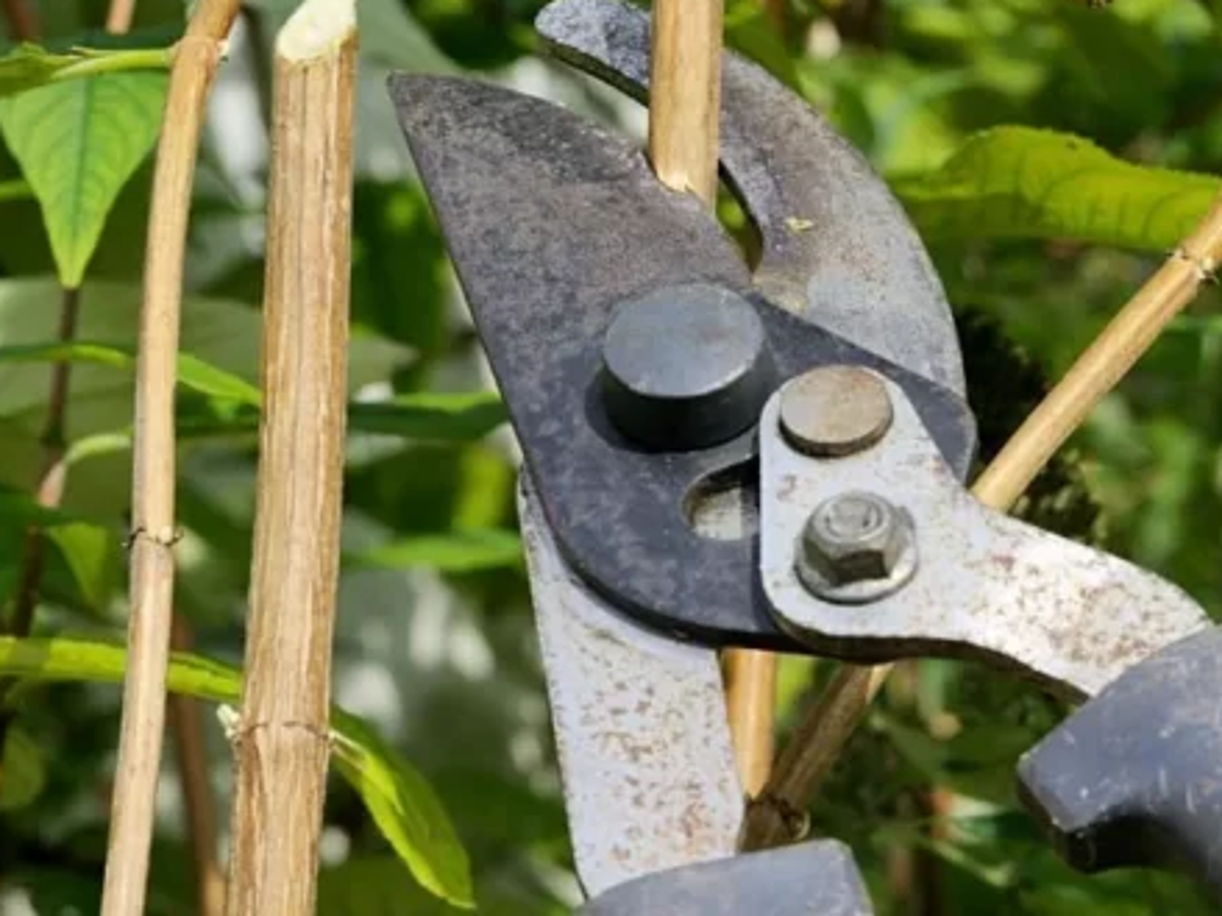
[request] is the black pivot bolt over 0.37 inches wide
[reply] Yes
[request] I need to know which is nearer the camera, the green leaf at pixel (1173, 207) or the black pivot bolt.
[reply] The black pivot bolt
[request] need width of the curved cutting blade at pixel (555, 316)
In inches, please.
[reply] Approx. 1.5 inches
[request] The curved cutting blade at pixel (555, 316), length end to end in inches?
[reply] Approx. 3.5 inches
